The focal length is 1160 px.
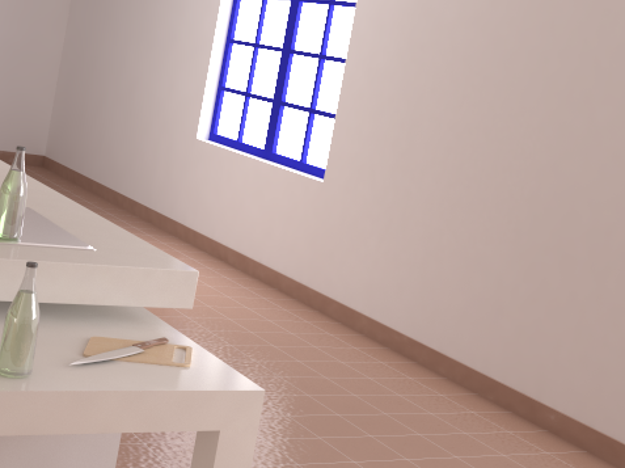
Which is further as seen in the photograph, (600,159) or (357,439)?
(600,159)

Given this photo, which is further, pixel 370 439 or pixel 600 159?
pixel 600 159

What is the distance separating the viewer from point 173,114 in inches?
335

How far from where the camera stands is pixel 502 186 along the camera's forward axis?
5434 millimetres

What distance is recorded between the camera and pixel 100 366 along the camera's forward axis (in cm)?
257

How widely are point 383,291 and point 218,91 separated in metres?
2.60

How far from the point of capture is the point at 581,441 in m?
4.90

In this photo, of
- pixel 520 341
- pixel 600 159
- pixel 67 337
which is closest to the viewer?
pixel 67 337

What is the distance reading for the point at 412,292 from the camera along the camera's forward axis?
5.97 m

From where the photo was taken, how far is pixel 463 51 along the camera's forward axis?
5.75 m

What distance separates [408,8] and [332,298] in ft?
5.48

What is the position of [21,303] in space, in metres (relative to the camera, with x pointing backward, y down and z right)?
(-2.36, 0.14, -0.58)

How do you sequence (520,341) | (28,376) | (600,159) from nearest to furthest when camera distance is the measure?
(28,376), (600,159), (520,341)

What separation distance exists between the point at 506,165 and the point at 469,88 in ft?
1.63

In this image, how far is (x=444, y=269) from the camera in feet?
18.9

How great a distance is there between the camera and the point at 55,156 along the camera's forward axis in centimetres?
1051

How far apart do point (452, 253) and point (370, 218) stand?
74cm

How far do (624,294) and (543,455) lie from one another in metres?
0.73

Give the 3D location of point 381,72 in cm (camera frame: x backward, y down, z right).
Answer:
(-633, -89, 38)

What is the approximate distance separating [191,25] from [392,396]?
4099 mm

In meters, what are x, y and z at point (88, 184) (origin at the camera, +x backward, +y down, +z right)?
(-9.77, -0.42, -1.86)

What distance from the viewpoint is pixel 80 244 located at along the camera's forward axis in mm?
3044

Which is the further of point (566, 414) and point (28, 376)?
point (566, 414)
